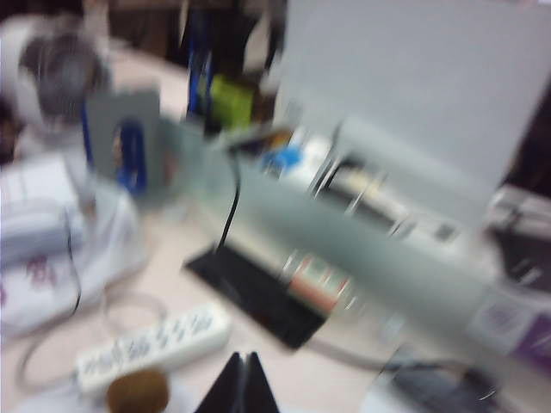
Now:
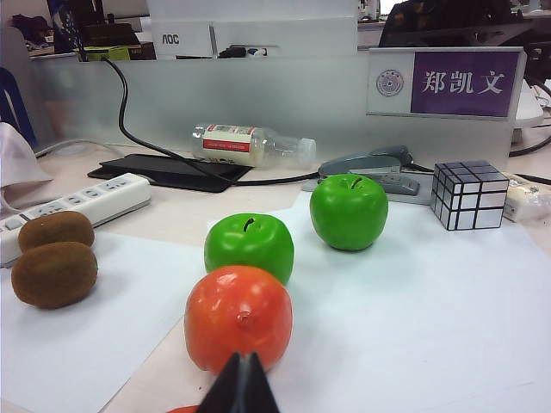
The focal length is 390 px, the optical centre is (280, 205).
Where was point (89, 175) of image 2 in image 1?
[183, 264]
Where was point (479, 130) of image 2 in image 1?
out of view
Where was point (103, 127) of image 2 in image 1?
[206, 200]
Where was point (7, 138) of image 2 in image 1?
[121, 217]
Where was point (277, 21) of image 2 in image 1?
[402, 167]
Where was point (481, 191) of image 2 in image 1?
out of view
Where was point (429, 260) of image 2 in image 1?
out of view
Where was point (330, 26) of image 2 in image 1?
[456, 199]
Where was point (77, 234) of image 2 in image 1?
[156, 406]
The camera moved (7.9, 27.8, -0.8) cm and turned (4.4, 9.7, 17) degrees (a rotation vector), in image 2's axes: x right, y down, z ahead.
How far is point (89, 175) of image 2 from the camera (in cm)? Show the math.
Match in image 1: (183, 264)
Lens distortion: small
Corrected for the turn = (183, 264) rotated by (-4.4, -9.7, -17) degrees = (136, 337)
Disparity in y = 337 - 175 = 162 px
Pixels from centre = 337 - 205 = 132 px
Depth = (focal length · move down - pixels from centre · move ahead) / disparity = (390 · 27.8 - 132 · (-0.8)) / 162 = (10842 - (-105.6)) / 162 = 10947.6 / 162 = 67.6 cm
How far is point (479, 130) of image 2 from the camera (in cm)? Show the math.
Match in image 1: out of view, so can't triangulate
Depth by eye ≈ 52.5 cm
